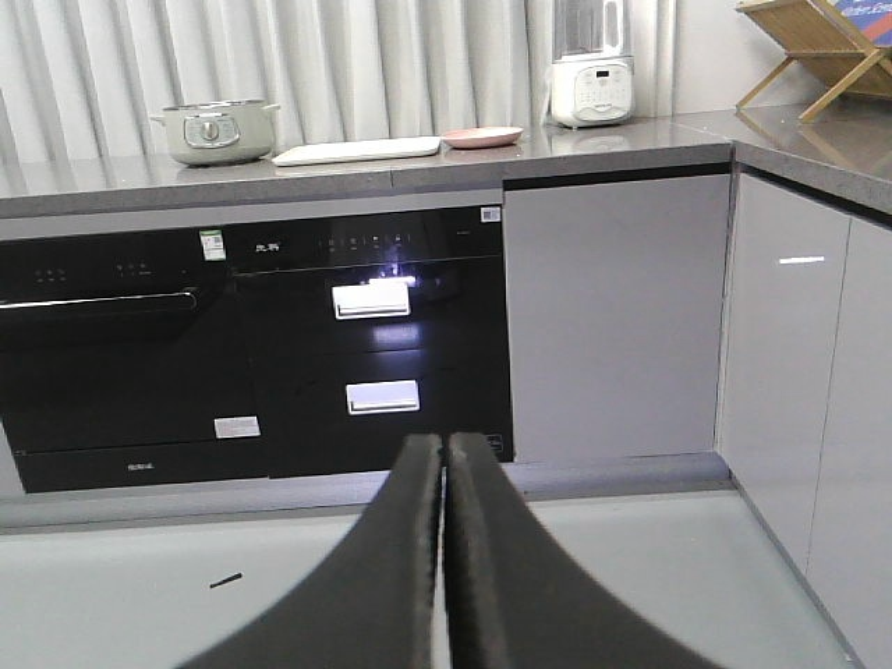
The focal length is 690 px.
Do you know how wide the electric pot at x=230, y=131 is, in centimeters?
13.6 centimeters
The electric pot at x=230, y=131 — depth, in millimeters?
1600 millimeters
